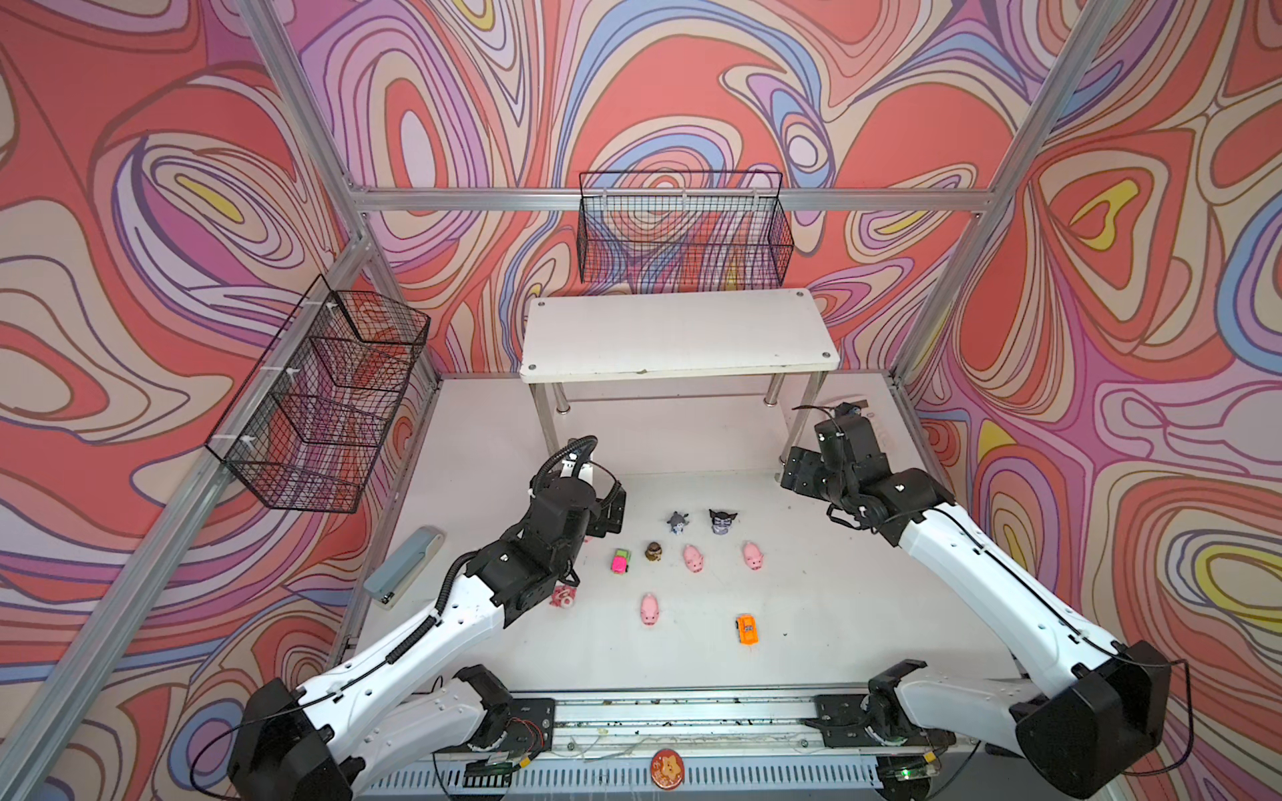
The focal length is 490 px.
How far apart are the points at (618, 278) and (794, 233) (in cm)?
37.7
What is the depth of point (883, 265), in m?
1.053
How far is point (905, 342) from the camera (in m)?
1.217
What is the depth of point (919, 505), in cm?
53.0
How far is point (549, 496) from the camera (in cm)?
56.7
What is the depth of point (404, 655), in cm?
45.4
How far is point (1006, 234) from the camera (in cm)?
91.3
